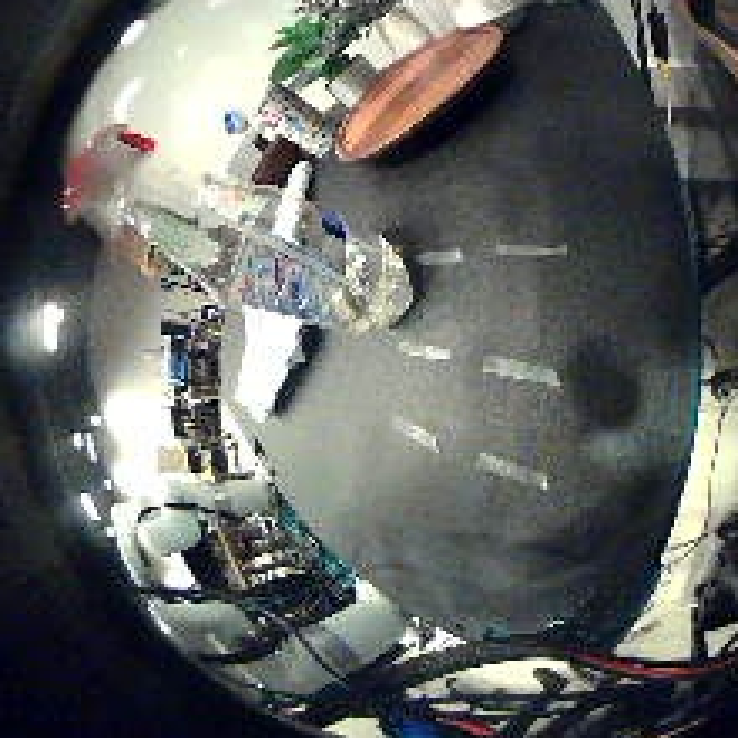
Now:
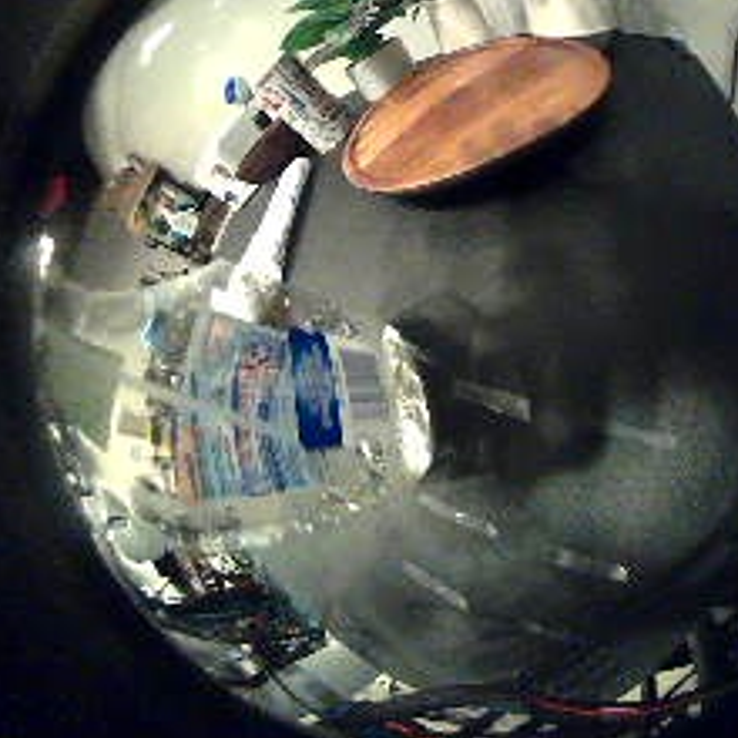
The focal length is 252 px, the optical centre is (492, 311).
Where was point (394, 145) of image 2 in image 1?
[368, 129]
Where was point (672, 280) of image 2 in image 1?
[550, 151]
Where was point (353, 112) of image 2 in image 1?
[338, 120]
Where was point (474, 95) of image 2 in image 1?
[417, 83]
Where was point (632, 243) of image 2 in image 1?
[522, 139]
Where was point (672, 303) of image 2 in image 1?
[550, 164]
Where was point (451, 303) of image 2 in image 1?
[413, 211]
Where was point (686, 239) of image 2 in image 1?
[561, 126]
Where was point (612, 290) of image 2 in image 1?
[508, 169]
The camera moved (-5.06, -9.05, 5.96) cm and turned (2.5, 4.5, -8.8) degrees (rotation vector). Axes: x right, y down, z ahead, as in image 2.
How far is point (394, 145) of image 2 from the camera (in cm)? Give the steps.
Match in image 1: (368, 129)
Lens distortion: too large to triangulate
Depth: about 18.4 cm
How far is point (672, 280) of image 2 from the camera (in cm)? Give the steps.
Match in image 1: (550, 151)
Lens distortion: too large to triangulate
Depth: about 12.0 cm
